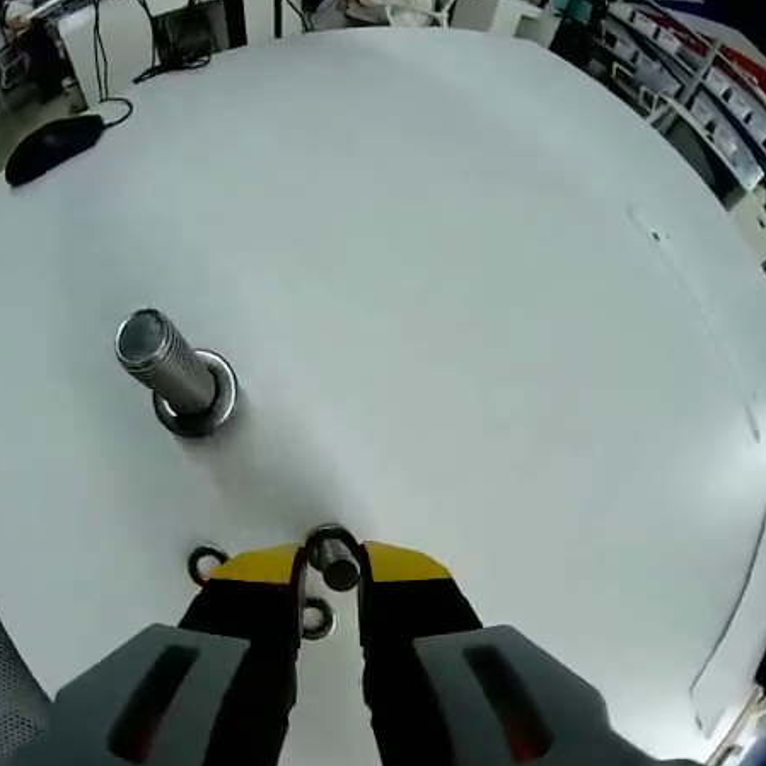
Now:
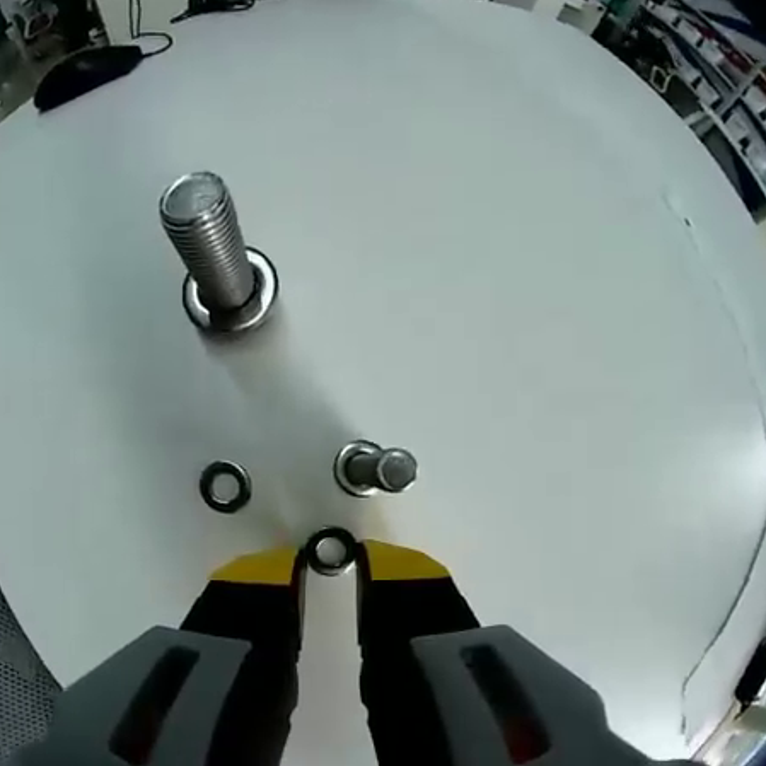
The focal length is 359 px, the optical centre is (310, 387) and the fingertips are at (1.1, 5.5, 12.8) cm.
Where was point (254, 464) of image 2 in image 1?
[233, 545]
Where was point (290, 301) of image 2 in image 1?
[255, 391]
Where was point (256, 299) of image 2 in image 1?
[220, 402]
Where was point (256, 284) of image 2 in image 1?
[218, 388]
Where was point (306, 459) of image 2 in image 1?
[282, 534]
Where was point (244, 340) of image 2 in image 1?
[214, 436]
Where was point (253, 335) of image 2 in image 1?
[221, 431]
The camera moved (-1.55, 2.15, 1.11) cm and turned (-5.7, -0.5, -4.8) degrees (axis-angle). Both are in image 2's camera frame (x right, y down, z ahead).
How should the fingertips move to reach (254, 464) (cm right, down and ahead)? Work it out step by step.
In image 1: (233, 545)
Lens distortion: too large to triangulate
Depth by eye ≈ 14.0 cm
Right of the camera = (x − centre x) × depth ÷ focal length = (254 − 310) × 14.0 ÷ 359 = -2.2 cm
Down from the camera = (y − centre y) × depth ÷ focal length = (464 − 387) × 14.0 ÷ 359 = 3.0 cm
Offset = (right, down, depth) − fingertips = (-2.2, 3.0, 14.0) − (1.1, 5.5, 12.8) = (-3.3, -2.5, 1.2) cm
Would the fingertips close on that exact spot? no
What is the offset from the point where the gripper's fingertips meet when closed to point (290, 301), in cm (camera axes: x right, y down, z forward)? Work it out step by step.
In image 1: (255, 391)
Lens distortion: small
Corrected for the turn = (255, 391) rotated by (5.7, 0.5, 4.8) degrees = (259, 351)
Disparity in y = 351 − 301 = 50 px
Pixels from centre = 351 − 387 = -36 px
Depth = (focal length × move down − pixels from centre × move ahead) ÷ disparity = (359 × 2.15 − (-36) × 1.11) ÷ 50 = (771.85 − (-39.96)) ÷ 50 = 811.81 ÷ 50 = 16.2 cm
Right of the camera = (x − centre x) × depth ÷ focal length = (290 − 310) × 16.2 ÷ 359 = -0.9 cm
Down from the camera = (y − centre y) × depth ÷ focal length = (301 − 387) × 16.2 ÷ 359 = -3.9 cm
Offset = (right, down, depth) − fingertips = (-0.9, -3.9, 16.2) − (1.1, 5.5, 12.8) = (-2.0, -9.4, 3.4) cm
Would the fingertips close on that exact spot? no
